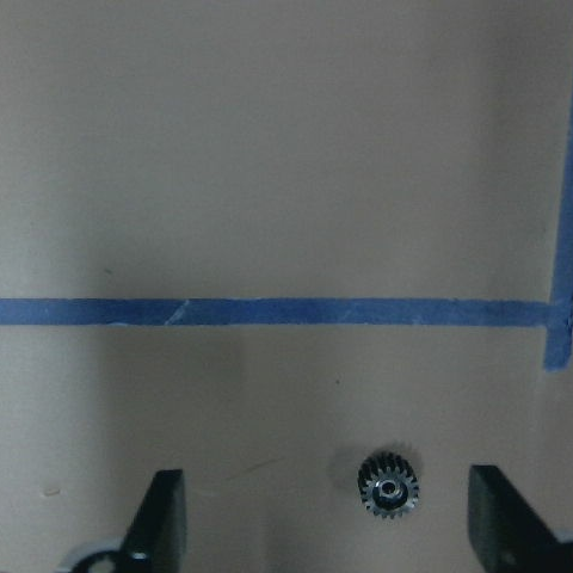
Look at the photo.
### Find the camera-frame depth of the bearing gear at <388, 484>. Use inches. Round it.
about 8 in

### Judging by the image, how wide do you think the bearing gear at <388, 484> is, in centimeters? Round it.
about 2 cm

